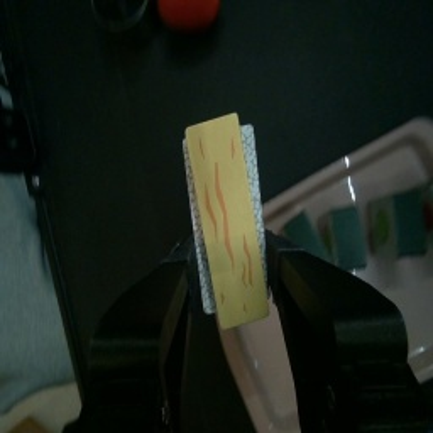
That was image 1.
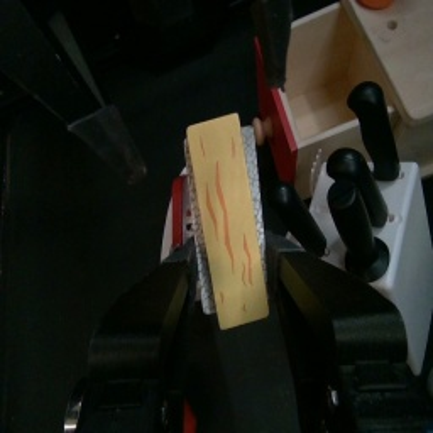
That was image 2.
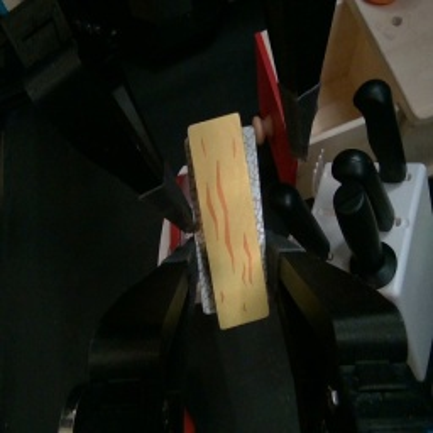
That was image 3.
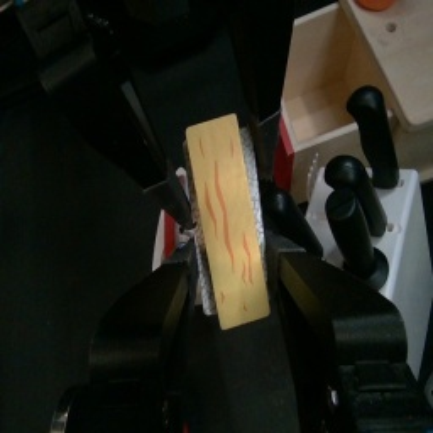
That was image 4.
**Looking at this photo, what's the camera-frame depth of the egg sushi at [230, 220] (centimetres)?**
11.8

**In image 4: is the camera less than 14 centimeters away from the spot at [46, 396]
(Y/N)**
N

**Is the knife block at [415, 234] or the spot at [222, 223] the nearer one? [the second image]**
spot at [222, 223]

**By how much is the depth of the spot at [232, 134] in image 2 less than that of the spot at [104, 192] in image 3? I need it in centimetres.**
21.2

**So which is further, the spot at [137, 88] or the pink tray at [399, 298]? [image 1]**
spot at [137, 88]

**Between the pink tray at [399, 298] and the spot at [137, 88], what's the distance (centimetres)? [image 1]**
26.9

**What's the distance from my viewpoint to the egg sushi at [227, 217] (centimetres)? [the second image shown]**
11.4

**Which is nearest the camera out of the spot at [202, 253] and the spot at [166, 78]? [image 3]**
spot at [202, 253]

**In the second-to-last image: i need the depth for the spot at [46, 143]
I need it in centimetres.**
36.4

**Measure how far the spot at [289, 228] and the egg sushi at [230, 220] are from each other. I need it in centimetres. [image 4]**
4.3

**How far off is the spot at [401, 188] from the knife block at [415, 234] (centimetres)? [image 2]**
2.7

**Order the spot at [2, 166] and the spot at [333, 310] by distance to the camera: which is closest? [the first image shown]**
spot at [333, 310]

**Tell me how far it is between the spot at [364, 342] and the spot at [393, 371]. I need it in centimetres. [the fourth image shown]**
0.9

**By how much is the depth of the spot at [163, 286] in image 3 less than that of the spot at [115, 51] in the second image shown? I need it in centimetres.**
30.7

